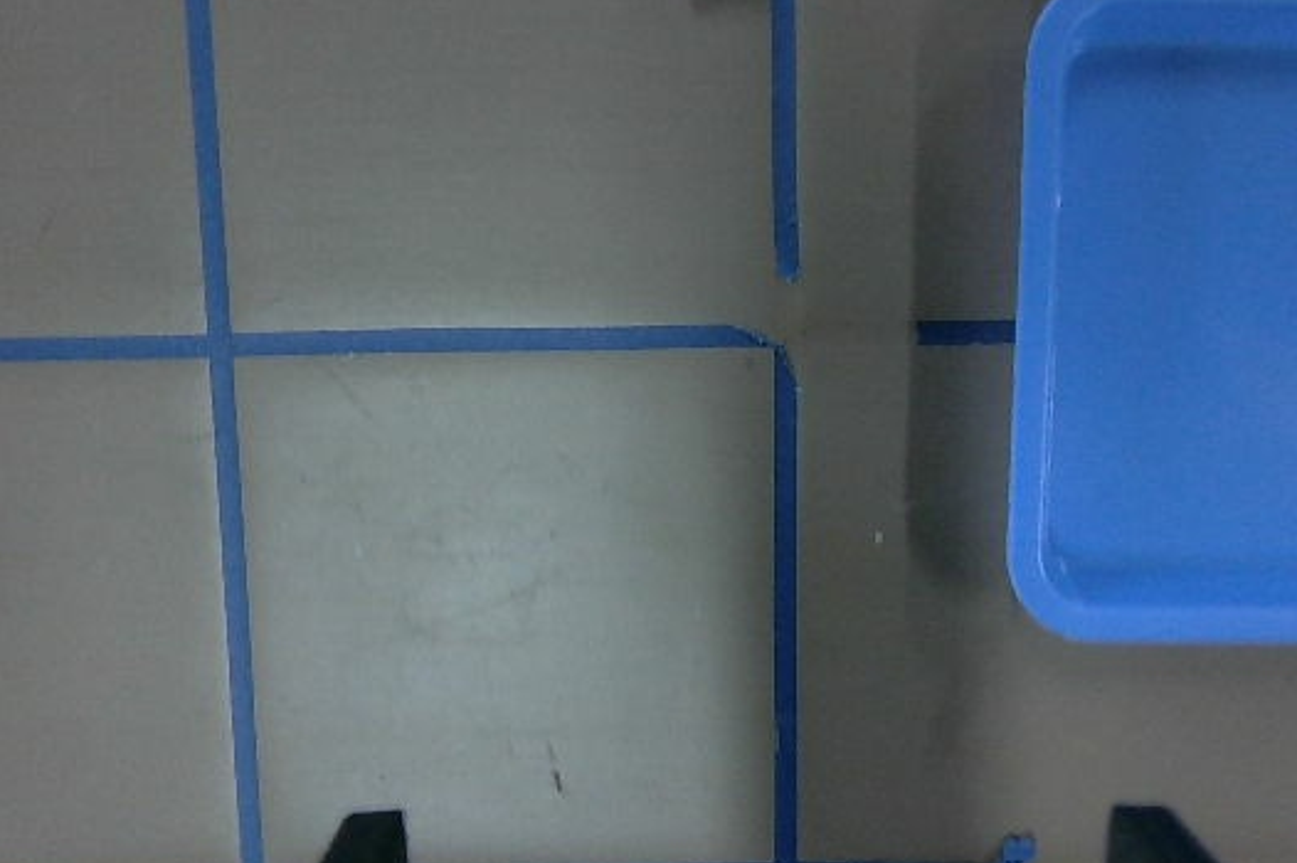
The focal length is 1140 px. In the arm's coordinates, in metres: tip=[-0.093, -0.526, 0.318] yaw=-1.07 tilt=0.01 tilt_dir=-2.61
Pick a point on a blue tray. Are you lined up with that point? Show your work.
Blue tray: pixel (1236, 373)
Spot straight below the gripper: (704, 455)
Gap right in the image: about 0.223 m
Gap up in the image: about 0.032 m
Image right, in the arm's axes = (cos(yaw), sin(yaw)) = (cos(-1.07), sin(-1.07)) = (0.480, -0.877)
Image up, in the arm's axes = (-sin(yaw), cos(yaw)) = (0.877, 0.480)
Move = gap right * image right + gap up * image up = 0.223 * (0.480, -0.877) + 0.032 * (0.877, 0.480) = (0.135, -0.180) m
Goal = tip + move = (-0.093, -0.526) + (0.135, -0.180) = (0.042, -0.706) m
Distance to move = sqrt(0.135^2 + (-0.180)^2) = 0.225 m
Lined up (within 0.02 m)? 0.225 >= 0.02, so no
